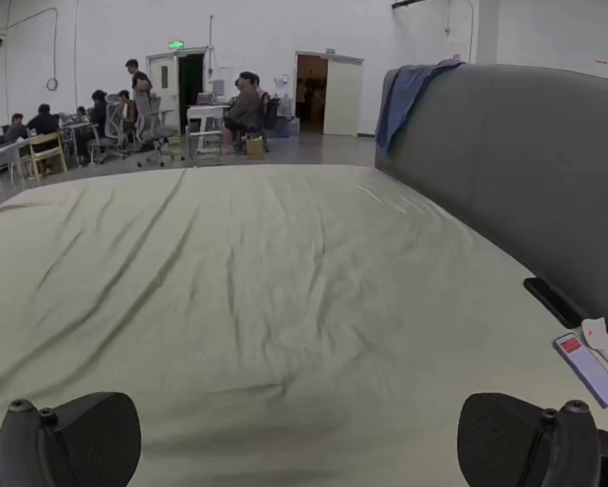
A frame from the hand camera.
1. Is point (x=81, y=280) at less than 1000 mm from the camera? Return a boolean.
true
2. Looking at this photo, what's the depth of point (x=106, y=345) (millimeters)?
around 332 mm
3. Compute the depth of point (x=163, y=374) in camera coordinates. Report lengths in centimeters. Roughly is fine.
around 31 cm
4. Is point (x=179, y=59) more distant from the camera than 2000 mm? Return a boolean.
true
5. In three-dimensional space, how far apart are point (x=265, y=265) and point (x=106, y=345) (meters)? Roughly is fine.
around 0.32 m
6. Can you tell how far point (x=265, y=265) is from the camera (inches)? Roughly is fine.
around 22 in
